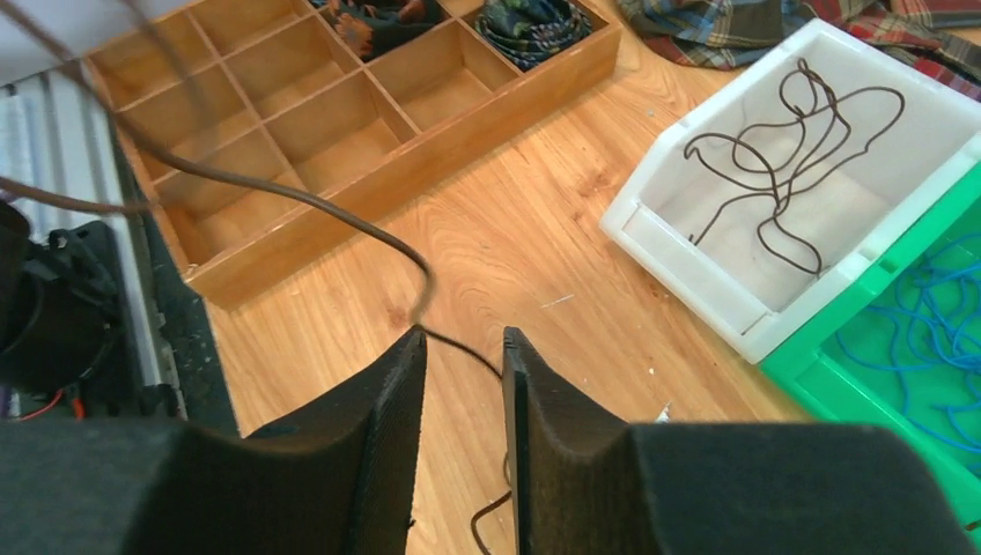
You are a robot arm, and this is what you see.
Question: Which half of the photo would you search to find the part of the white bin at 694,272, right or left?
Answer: right

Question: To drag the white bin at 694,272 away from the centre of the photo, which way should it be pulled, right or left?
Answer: right

